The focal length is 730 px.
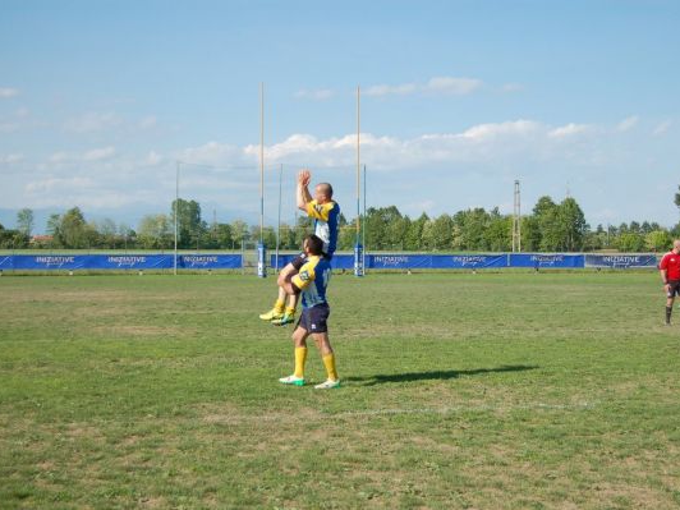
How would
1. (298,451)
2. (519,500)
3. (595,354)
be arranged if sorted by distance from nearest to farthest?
(519,500) → (298,451) → (595,354)

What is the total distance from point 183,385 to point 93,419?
2.23m

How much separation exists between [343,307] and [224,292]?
1008 centimetres

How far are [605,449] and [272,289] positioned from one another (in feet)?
94.7

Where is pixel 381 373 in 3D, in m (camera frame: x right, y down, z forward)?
(0.69, 1.97, 12.11)

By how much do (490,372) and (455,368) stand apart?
0.65 m

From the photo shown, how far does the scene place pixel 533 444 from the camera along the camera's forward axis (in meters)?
7.78

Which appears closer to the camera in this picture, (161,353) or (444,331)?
(161,353)

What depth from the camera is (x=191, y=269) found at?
57413 mm

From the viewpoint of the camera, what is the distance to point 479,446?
25.2ft

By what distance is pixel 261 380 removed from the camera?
11427 millimetres

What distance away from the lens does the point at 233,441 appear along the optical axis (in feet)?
25.9

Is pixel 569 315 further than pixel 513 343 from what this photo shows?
Yes

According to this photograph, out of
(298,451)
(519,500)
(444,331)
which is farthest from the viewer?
(444,331)

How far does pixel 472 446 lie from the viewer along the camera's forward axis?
7.69 m

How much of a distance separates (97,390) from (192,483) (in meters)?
4.60

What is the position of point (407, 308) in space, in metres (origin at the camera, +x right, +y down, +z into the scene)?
(2.27, 1.81, 24.66)

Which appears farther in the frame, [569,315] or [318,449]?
[569,315]

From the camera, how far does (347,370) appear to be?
12.5 metres

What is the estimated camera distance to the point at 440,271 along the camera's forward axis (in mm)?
59809

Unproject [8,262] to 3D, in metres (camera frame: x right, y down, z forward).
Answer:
(-23.80, 0.55, 53.04)

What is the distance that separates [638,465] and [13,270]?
53.2m

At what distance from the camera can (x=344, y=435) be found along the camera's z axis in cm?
814
